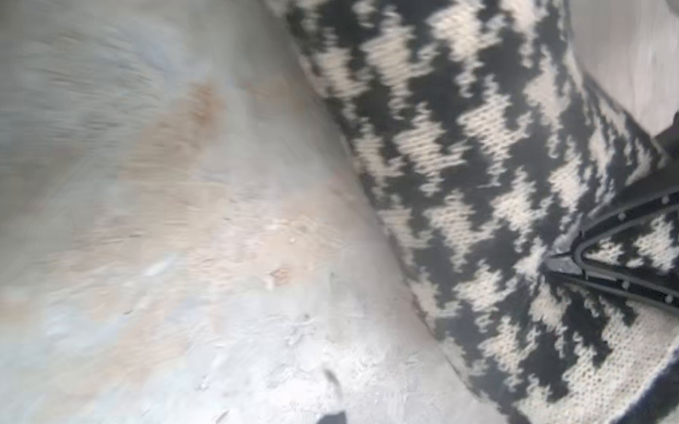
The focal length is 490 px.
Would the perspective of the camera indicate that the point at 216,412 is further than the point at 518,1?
Yes

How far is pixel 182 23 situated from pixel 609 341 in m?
0.18

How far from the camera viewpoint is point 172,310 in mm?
170

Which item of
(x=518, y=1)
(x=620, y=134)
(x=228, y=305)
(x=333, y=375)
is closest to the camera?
(x=518, y=1)

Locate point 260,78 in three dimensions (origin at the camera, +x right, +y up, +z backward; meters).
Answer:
(-0.026, 0.044, -0.175)

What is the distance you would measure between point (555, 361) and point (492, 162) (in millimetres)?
75

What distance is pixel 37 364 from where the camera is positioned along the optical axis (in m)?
0.16

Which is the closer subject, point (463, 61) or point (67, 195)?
point (463, 61)

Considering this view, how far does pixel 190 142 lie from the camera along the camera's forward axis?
0.17 metres

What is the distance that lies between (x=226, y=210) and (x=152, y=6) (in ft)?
0.21

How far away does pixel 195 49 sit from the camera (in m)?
0.16

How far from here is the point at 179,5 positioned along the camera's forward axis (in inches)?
6.32

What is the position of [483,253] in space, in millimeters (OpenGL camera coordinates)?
(46, -12, -152)

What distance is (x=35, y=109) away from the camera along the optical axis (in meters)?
0.15

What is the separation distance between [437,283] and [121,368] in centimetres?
9.6

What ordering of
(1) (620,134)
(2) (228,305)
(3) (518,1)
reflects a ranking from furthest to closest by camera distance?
(2) (228,305) > (1) (620,134) > (3) (518,1)

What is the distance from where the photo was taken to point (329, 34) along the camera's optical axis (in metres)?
0.13

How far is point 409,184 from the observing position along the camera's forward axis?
5.75 inches

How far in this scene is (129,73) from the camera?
0.515ft

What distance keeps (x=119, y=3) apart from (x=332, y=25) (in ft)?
0.23

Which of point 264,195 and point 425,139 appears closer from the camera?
point 425,139

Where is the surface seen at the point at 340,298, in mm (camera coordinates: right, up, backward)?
(2, -30, -199)

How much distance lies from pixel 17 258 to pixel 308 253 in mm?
83
